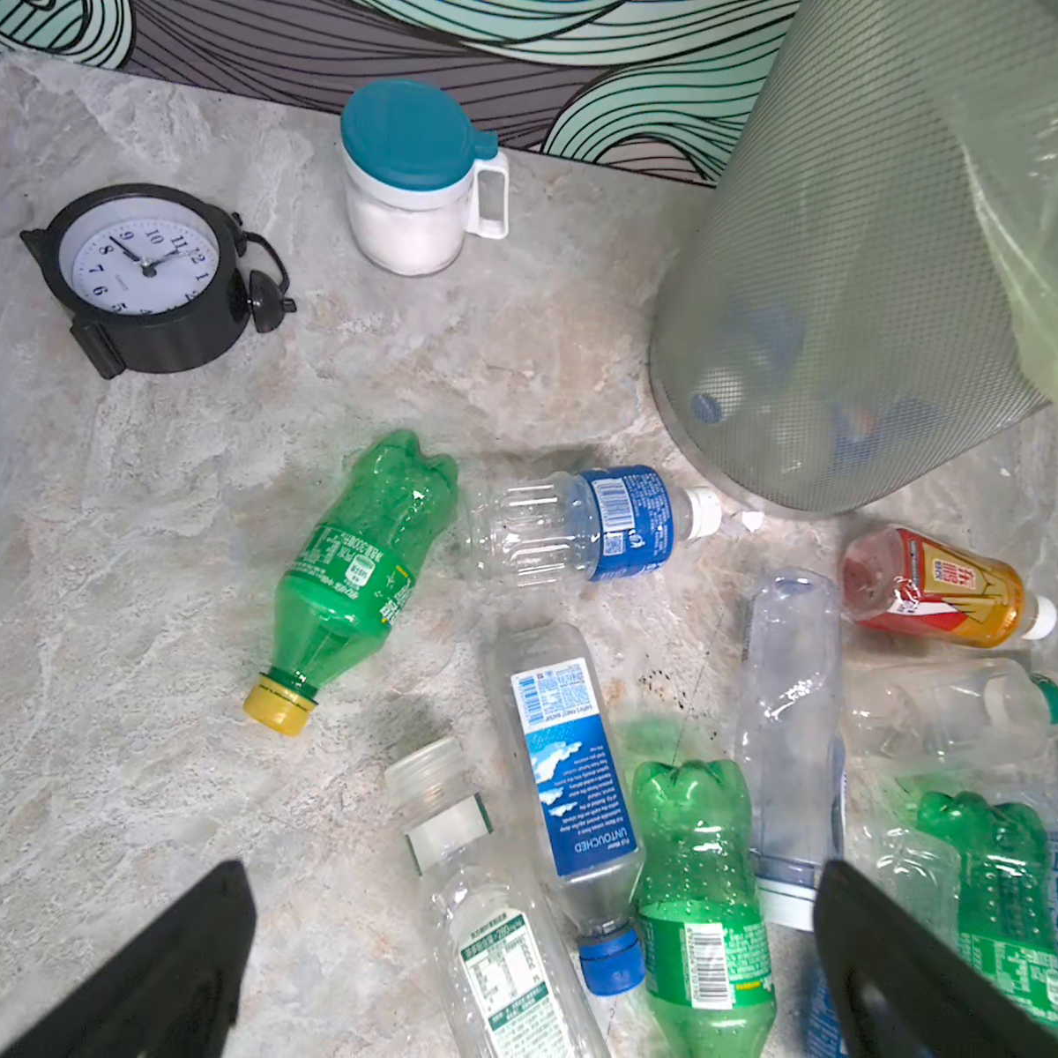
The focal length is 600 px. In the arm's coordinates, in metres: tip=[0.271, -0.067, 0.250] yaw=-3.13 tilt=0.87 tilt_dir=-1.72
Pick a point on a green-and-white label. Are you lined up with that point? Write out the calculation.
Green-and-white label: at (502, 953)
Going straight down, the gripper lands at: (446, 833)
Error right in the picture ≈ 0.024 m
Error up in the picture ≈ -0.043 m
Picture right, in the arm's axes = (cos(yaw), sin(yaw)) = (cos(-3.13), sin(-3.13)) = (-1.000, -0.012)
Picture up, in the arm's axes = (-sin(yaw), cos(yaw)) = (0.012, -1.000)
Move = error right × picture right + error up × picture up = 0.024 × (-1.000, -0.012) + (-0.043) × (0.012, -1.000) = (-0.025, 0.043) m
Goal = tip + move = (0.271, -0.067) + (-0.025, 0.043) = (0.246, -0.024) m
Length of the move = √((-0.025)² + 0.043²) = 0.050 m
Lined up (within 0.02 m)? 0.050 ≥ 0.02, so no
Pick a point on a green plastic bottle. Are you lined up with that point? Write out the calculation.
Green plastic bottle: at (696, 897)
Going straight down, the gripper lands at: (446, 833)
Error right in the picture ≈ 0.118 m
Error up in the picture ≈ -0.027 m
Picture right, in the arm's axes = (cos(yaw), sin(yaw)) = (cos(-3.13), sin(-3.13)) = (-1.000, -0.012)
Picture up, in the arm's axes = (-sin(yaw), cos(yaw)) = (0.012, -1.000)
Move = error right × picture right + error up × picture up = 0.118 × (-1.000, -0.012) + (-0.027) × (0.012, -1.000) = (-0.118, 0.026) m
Goal = tip + move = (0.271, -0.067) + (-0.118, 0.026) = (0.153, -0.041) m
Length of the move = √((-0.118)² + 0.026²) = 0.121 m
Lined up (within 0.02 m)? 0.121 ≥ 0.02, so no
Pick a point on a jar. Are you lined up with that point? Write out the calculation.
Jar: at (413, 148)
Going straight down, the gripper lands at: (446, 833)
Error right in the picture ≈ -0.040 m
Error up in the picture ≈ 0.366 m
Picture right, in the arm's axes = (cos(yaw), sin(yaw)) = (cos(-3.13), sin(-3.13)) = (-1.000, -0.012)
Picture up, in the arm's axes = (-sin(yaw), cos(yaw)) = (0.012, -1.000)
Move = error right × picture right + error up × picture up = -0.040 × (-1.000, -0.012) + 0.366 × (0.012, -1.000) = (0.044, -0.366) m
Goal = tip + move = (0.271, -0.067) + (0.044, -0.366) = (0.315, -0.433) m
Length of the move = √(0.044² + (-0.366)²) = 0.369 m
Lined up (within 0.02 m)? 0.369 ≥ 0.02, so no
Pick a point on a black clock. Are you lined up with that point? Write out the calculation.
Black clock: at (137, 251)
Going straight down, the gripper lands at: (446, 833)
Error right in the picture ≈ -0.200 m
Error up in the picture ≈ 0.302 m
Picture right, in the arm's axes = (cos(yaw), sin(yaw)) = (cos(-3.13), sin(-3.13)) = (-1.000, -0.012)
Picture up, in the arm's axes = (-sin(yaw), cos(yaw)) = (0.012, -1.000)
Move = error right × picture right + error up × picture up = -0.200 × (-1.000, -0.012) + 0.302 × (0.012, -1.000) = (0.204, -0.300) m
Goal = tip + move = (0.271, -0.067) + (0.204, -0.300) = (0.475, -0.367) m
Length of the move = √(0.204² + (-0.300)²) = 0.363 m
Lined up (within 0.02 m)? 0.363 ≥ 0.02, so no
